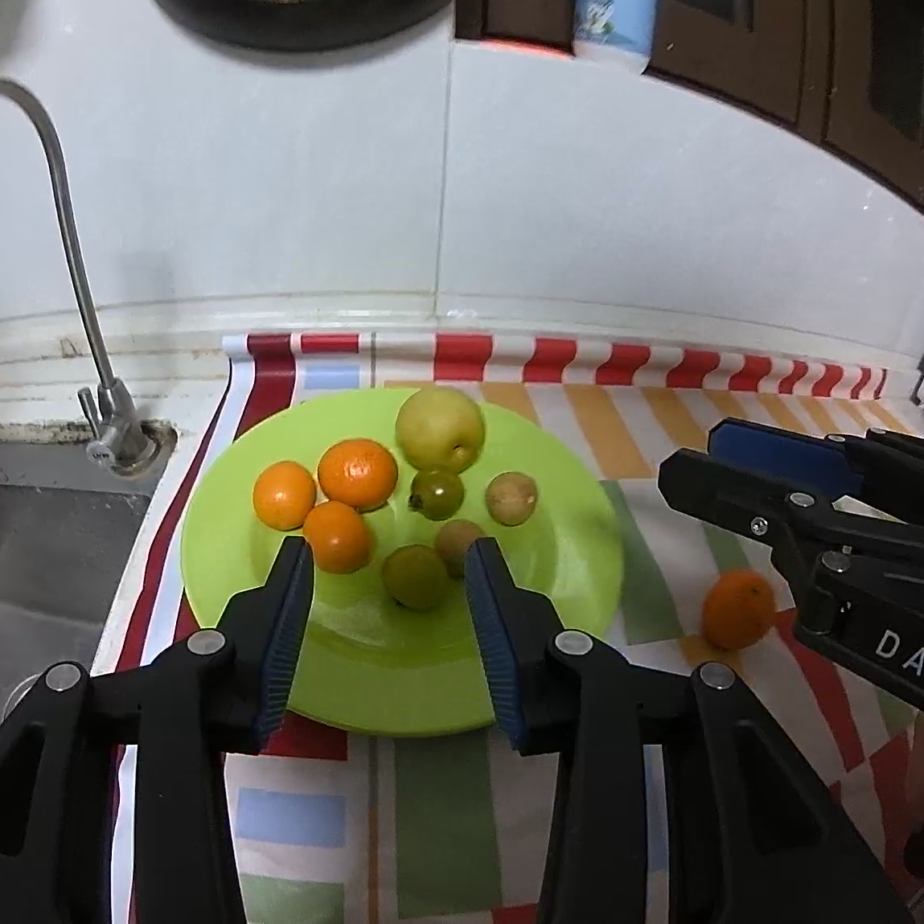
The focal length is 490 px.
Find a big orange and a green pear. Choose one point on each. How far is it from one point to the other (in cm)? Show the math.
Big orange: at (356, 472), depth: about 23.7 cm
Green pear: at (437, 425), depth: about 26.1 cm
Difference across the image: about 4.7 cm
Depth difference = 26.1 - 23.7 = 2.4 cm
Straight-line distance = sqrt(difference across the image^2 + depth difference^2) = sqrt(4.7^2 + 2.4^2) = 5.3 cm
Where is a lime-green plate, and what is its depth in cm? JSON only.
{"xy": [379, 667], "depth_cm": 18.4}
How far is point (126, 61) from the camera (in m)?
0.23
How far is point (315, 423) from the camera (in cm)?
30.1
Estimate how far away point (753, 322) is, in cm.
36.4
